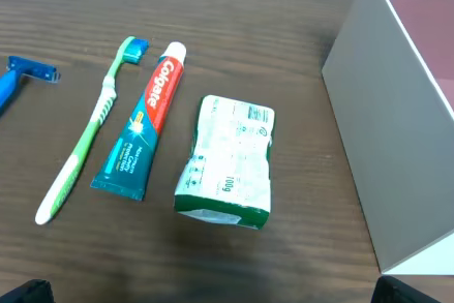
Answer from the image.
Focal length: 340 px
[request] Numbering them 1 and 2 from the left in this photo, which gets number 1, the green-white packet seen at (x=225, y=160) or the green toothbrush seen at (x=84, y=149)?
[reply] The green toothbrush.
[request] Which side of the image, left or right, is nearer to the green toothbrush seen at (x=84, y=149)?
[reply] Left.
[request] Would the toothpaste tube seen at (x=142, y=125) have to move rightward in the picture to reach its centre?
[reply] Yes.
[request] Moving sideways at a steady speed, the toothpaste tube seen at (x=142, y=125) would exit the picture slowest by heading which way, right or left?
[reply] Right.
